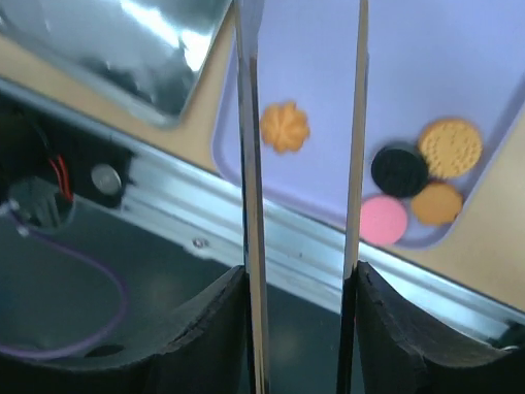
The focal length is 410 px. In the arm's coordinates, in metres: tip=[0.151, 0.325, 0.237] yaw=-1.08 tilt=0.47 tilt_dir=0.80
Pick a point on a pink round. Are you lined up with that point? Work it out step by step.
Pink round: at (384, 217)
Going straight down, the gripper lands at: (348, 139)
Gap right in the image ≈ 0.032 m
Gap up in the image ≈ -0.066 m
Image right, in the arm's axes = (cos(yaw), sin(yaw)) = (cos(-1.08), sin(-1.08)) = (0.471, -0.882)
Image up, in the arm's axes = (-sin(yaw), cos(yaw)) = (0.882, 0.471)
Move = gap right × image right + gap up × image up = 0.032 × (0.471, -0.882) + (-0.066) × (0.882, 0.471) = (-0.043, -0.059) m
Goal = tip + move = (0.151, 0.325) + (-0.043, -0.059) = (0.108, 0.266) m
Distance to move = √((-0.043)² + (-0.059)²) = 0.073 m
Lined up (within 0.02 m)? 0.073 ≥ 0.02, so no
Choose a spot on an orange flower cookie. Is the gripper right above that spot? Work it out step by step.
Orange flower cookie: at (284, 124)
Going straight down, the gripper lands at: (348, 139)
Gap right in the image ≈ -0.053 m
Gap up in the image ≈ 0.013 m
Image right, in the arm's axes = (cos(yaw), sin(yaw)) = (cos(-1.08), sin(-1.08)) = (0.471, -0.882)
Image up, in the arm's axes = (-sin(yaw), cos(yaw)) = (0.882, 0.471)
Move = gap right × image right + gap up × image up = -0.053 × (0.471, -0.882) + 0.013 × (0.882, 0.471) = (-0.013, 0.053) m
Goal = tip + move = (0.151, 0.325) + (-0.013, 0.053) = (0.138, 0.378) m
Distance to move = √((-0.013)² + 0.053²) = 0.055 m
Lined up (within 0.02 m)? 0.055 ≥ 0.02, so no
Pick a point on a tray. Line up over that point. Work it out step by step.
Tray: at (464, 41)
Going straight down, the gripper lands at: (348, 139)
Gap right in the image ≈ 0.082 m
Gap up in the image ≈ 0.074 m
Image right, in the arm's axes = (cos(yaw), sin(yaw)) = (cos(-1.08), sin(-1.08)) = (0.471, -0.882)
Image up, in the arm's axes = (-sin(yaw), cos(yaw)) = (0.882, 0.471)
Move = gap right × image right + gap up × image up = 0.082 × (0.471, -0.882) + 0.074 × (0.882, 0.471) = (0.104, -0.037) m
Goal = tip + move = (0.151, 0.325) + (0.104, -0.037) = (0.255, 0.288) m
Distance to move = √(0.104² + (-0.037)²) = 0.110 m
Lined up before the move (within 0.02 m)? 0.110 ≥ 0.02, so no
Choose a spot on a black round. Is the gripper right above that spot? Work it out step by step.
Black round: at (400, 171)
Going straight down, the gripper lands at: (348, 139)
Gap right in the image ≈ 0.043 m
Gap up in the image ≈ -0.022 m
Image right, in the arm's axes = (cos(yaw), sin(yaw)) = (cos(-1.08), sin(-1.08)) = (0.471, -0.882)
Image up, in the arm's axes = (-sin(yaw), cos(yaw)) = (0.882, 0.471)
Move = gap right × image right + gap up × image up = 0.043 × (0.471, -0.882) + (-0.022) × (0.882, 0.471) = (0.001, -0.048) m
Goal = tip + move = (0.151, 0.325) + (0.001, -0.048) = (0.152, 0.277) m
Distance to move = √(0.001² + (-0.048)²) = 0.048 m
Lined up (within 0.02 m)? 0.048 ≥ 0.02, so no
